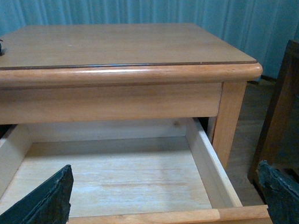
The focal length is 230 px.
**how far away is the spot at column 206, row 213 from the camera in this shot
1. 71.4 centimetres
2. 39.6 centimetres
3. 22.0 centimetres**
3

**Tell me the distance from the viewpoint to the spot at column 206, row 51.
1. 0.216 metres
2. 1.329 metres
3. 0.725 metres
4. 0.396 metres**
4

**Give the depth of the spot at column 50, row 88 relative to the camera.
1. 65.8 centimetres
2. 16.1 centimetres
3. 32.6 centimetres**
3

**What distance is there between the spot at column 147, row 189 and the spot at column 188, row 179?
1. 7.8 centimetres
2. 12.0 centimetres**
1

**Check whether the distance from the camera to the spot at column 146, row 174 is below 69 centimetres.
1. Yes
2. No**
1

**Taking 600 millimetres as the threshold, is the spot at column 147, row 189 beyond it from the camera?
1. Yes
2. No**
2

